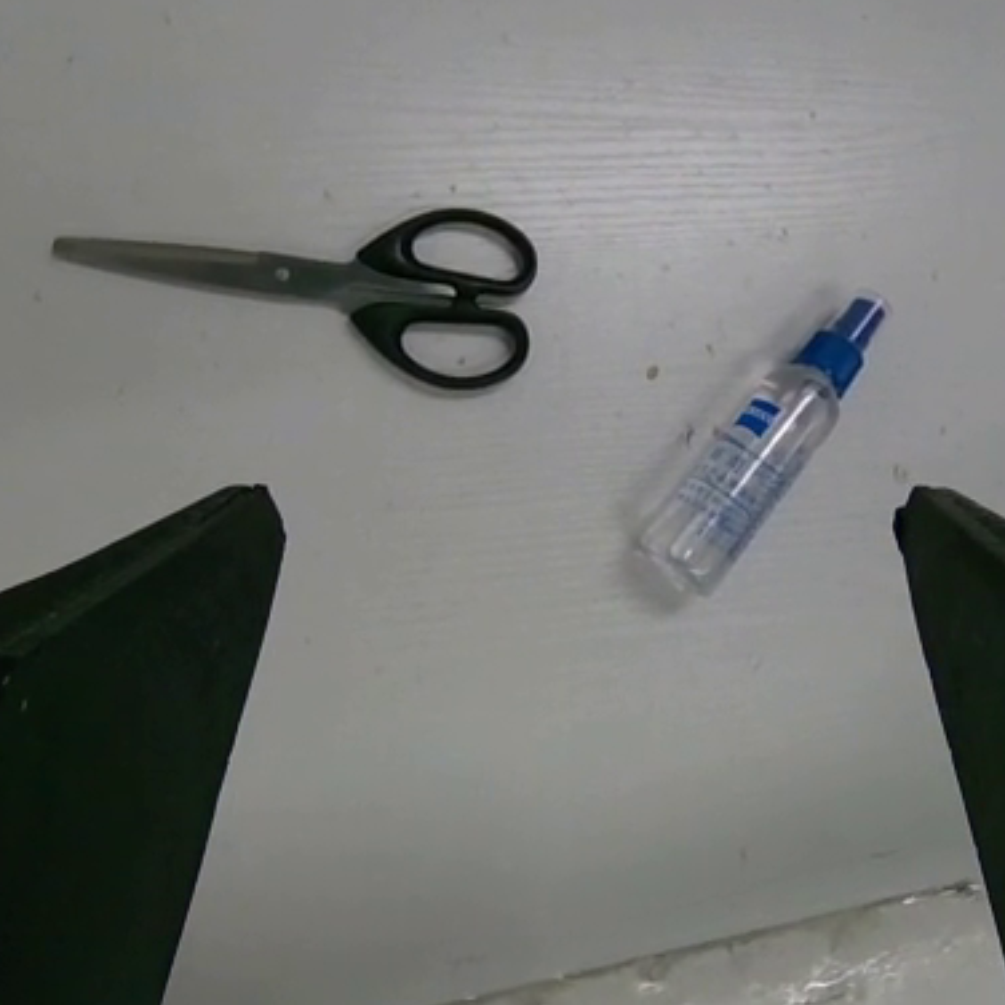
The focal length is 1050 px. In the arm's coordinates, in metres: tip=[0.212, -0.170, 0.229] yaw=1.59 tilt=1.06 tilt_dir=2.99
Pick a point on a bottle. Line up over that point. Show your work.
Bottle: pixel (757, 458)
Spot straight below the gripper: (438, 534)
Error right in the picture ≈ 0.107 m
Error up in the picture ≈ 0.025 m
Picture right, in the arm's axes = (cos(yaw), sin(yaw)) = (cos(1.59), sin(1.59)) = (-0.019, 1.000)
Picture up, in the arm's axes = (-sin(yaw), cos(yaw)) = (-1.000, -0.019)
Move = error right × picture right + error up × picture up = 0.107 × (-0.019, 1.000) + 0.025 × (-1.000, -0.019) = (-0.027, 0.107) m
Goal = tip + move = (0.212, -0.170) + (-0.027, 0.107) = (0.185, -0.063) m
Distance to move = √((-0.027)² + 0.107²) = 0.110 m
Lined up to begin with (within 0.02 m)? 0.110 ≥ 0.02, so no
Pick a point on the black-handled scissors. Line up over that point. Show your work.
Black-handled scissors: pixel (388, 292)
Spot straight below the gripper: (438, 534)
Error right in the picture ≈ -0.018 m
Error up in the picture ≈ 0.082 m
Picture right, in the arm's axes = (cos(yaw), sin(yaw)) = (cos(1.59), sin(1.59)) = (-0.019, 1.000)
Picture up, in the arm's axes = (-sin(yaw), cos(yaw)) = (-1.000, -0.019)
Move = error right × picture right + error up × picture up = -0.018 × (-0.019, 1.000) + 0.082 × (-1.000, -0.019) = (-0.082, -0.020) m
Goal = tip + move = (0.212, -0.170) + (-0.082, -0.020) = (0.130, -0.190) m
Distance to move = √((-0.082)² + (-0.020)²) = 0.084 m
Lined up to begin with (within 0.02 m)? 0.084 ≥ 0.02, so no
